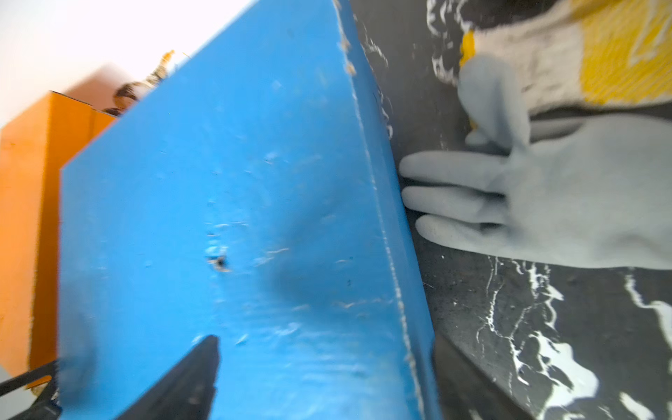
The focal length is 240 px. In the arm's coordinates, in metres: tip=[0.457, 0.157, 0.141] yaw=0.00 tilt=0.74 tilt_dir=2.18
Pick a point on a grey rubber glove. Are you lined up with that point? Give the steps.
Grey rubber glove: pixel (570, 202)
Where the gripper would land if it went straight down: (335, 341)
Error right in the picture ≈ 0.108 m
Error up in the picture ≈ 0.061 m
Picture right, in the arm's axes = (cos(yaw), sin(yaw)) = (cos(0.00), sin(0.00)) = (1.000, 0.000)
Picture up, in the arm's axes = (-sin(yaw), cos(yaw)) = (0.000, 1.000)
Move = error right × picture right + error up × picture up = 0.108 × (1.000, 0.000) + 0.061 × (0.000, 1.000) = (0.108, 0.061) m
Target = tip + move = (0.457, 0.157) + (0.108, 0.061) = (0.565, 0.218) m
Distance to move = √(0.108² + 0.061²) = 0.124 m
Lined up (within 0.02 m)? 0.124 ≥ 0.02, so no
